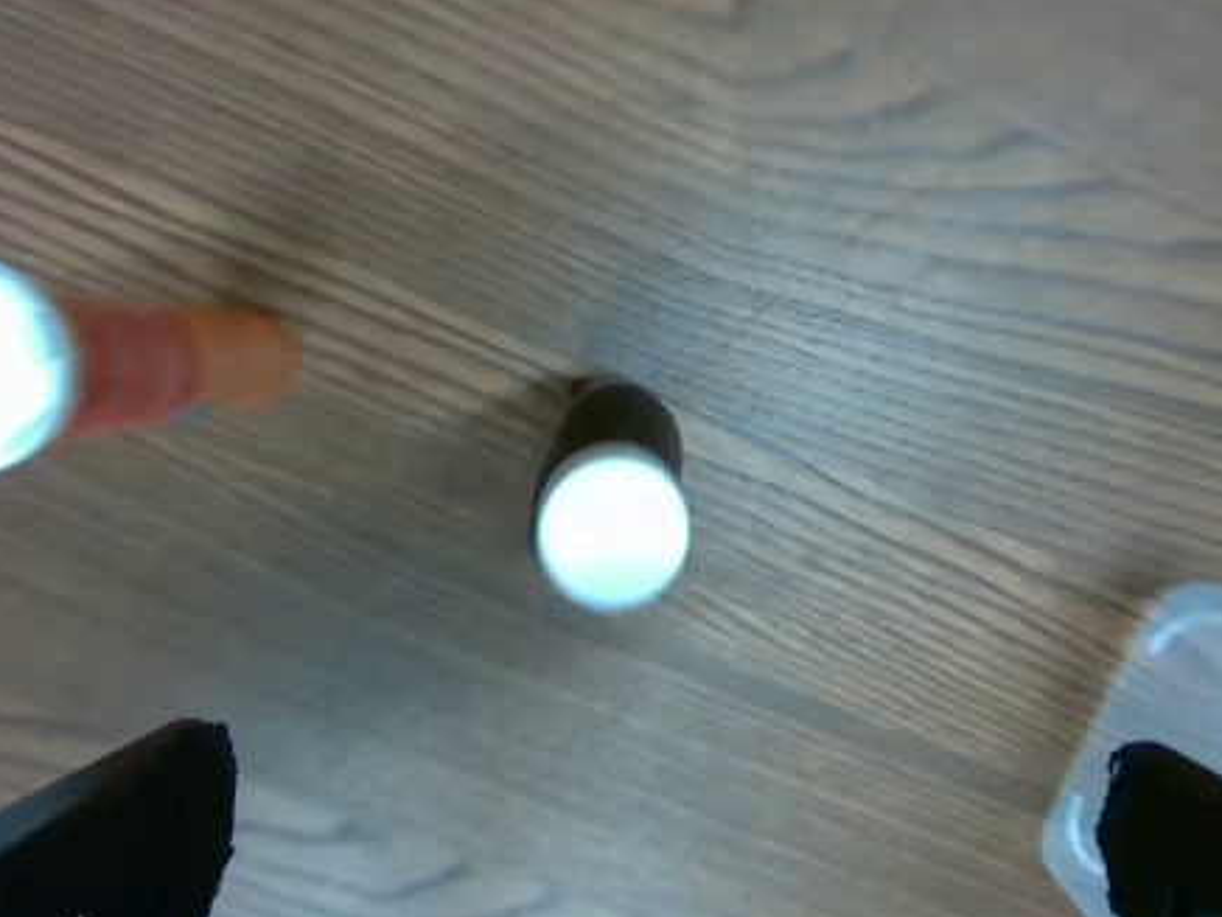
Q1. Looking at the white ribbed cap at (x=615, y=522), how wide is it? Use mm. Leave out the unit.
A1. 29

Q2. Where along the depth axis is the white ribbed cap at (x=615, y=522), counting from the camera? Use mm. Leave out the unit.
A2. 174

